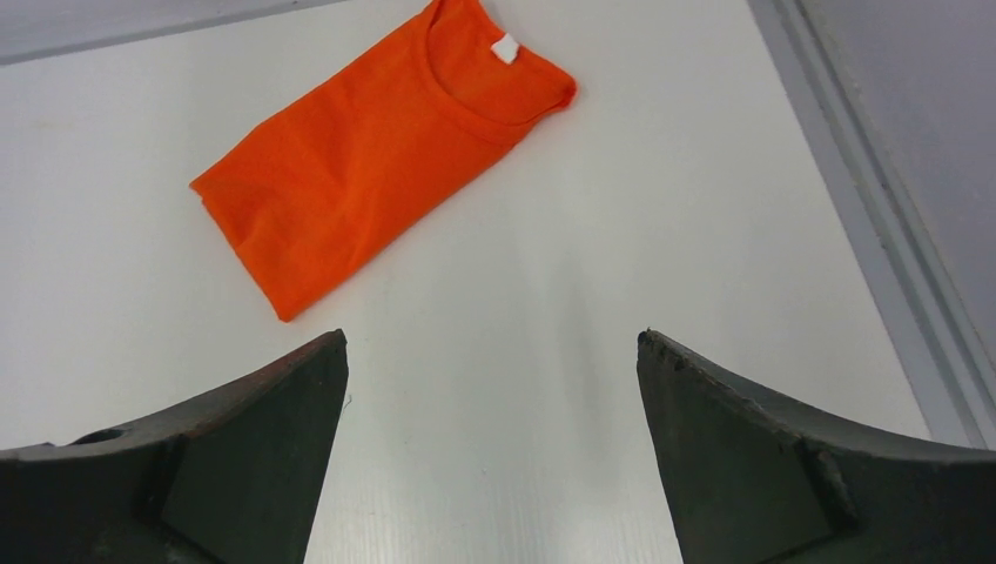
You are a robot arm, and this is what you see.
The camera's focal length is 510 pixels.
How far laterally do the gripper fingers have to travel to be aligned with the orange shirt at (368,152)? -> Left: 100 millimetres.
Is the gripper going to be short of the orange shirt even after moving 100 millimetres in the direction it points? Return a boolean. -> True
